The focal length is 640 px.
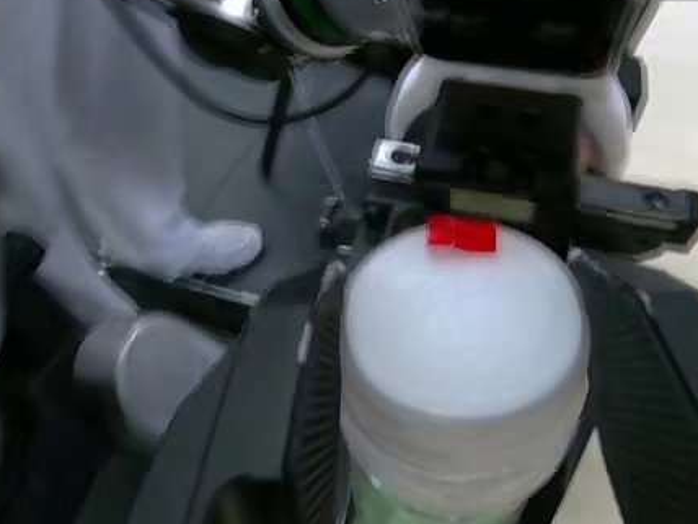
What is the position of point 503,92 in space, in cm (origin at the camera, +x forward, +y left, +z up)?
(14.0, -3.5, 3.8)

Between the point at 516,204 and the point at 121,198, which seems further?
the point at 121,198

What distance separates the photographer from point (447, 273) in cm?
9.9

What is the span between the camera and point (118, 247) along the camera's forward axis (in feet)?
3.438

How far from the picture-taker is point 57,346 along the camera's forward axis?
1.519 ft

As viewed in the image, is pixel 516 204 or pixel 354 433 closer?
pixel 354 433

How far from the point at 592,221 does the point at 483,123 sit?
32mm

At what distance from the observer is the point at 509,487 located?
96 mm

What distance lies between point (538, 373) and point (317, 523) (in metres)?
0.037

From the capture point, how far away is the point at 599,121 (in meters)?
0.147

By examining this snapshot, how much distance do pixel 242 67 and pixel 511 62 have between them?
9.31 inches

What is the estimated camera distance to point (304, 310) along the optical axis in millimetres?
80

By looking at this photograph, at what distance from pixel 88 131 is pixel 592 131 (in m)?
0.901

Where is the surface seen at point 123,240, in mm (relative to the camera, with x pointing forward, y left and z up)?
(1046, 359, 35)

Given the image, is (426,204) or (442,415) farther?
(426,204)

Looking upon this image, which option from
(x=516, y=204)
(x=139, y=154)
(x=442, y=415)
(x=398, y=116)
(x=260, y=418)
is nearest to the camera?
(x=260, y=418)

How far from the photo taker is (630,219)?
0.132 m

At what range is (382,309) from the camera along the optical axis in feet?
0.315

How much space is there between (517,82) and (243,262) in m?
1.117

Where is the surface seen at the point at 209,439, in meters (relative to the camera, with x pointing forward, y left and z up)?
(0.063, 0.013, -0.017)

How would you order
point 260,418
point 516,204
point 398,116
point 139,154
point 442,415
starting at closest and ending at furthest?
point 260,418 < point 442,415 < point 516,204 < point 398,116 < point 139,154

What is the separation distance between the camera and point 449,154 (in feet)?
0.443

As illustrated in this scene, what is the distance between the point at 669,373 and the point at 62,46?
36.37 inches
